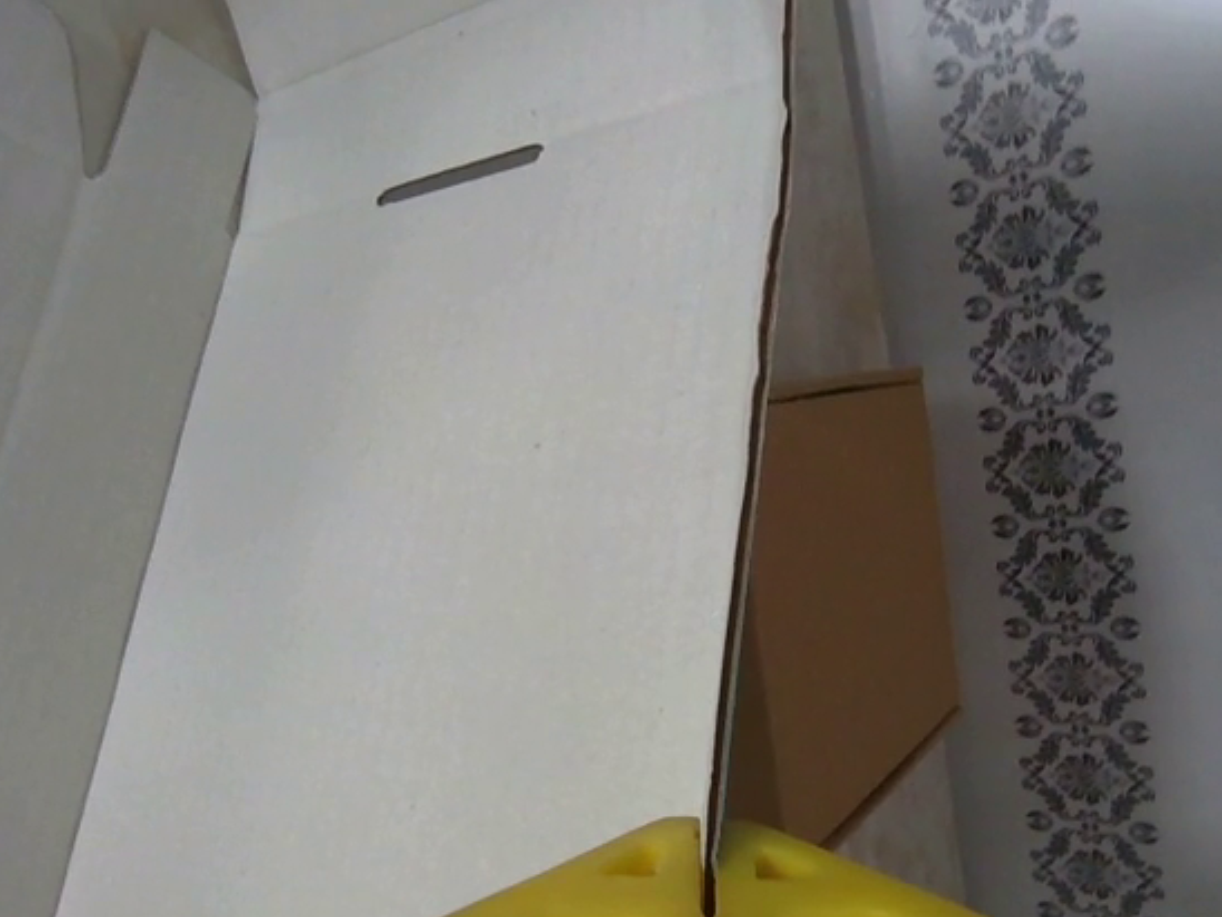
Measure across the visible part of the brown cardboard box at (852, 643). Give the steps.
Actual size ≈ 16.8 cm
Endpoints: (833, 830), (882, 373)
Size in the image = √((882 − 833)² + (830 − 373)²) = 460 px
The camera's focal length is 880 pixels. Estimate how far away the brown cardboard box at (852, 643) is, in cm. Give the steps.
Depth = focal length × actual size / size in the image = 880 × 16.8 / 460 = 32.1 cm
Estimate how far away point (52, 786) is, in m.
0.15
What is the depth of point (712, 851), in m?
0.08
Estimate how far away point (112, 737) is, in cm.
15.7
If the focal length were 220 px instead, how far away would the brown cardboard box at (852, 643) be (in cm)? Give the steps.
Depth = focal length × actual size / size in the image = 220 × 16.8 / 460 = 8.0 cm
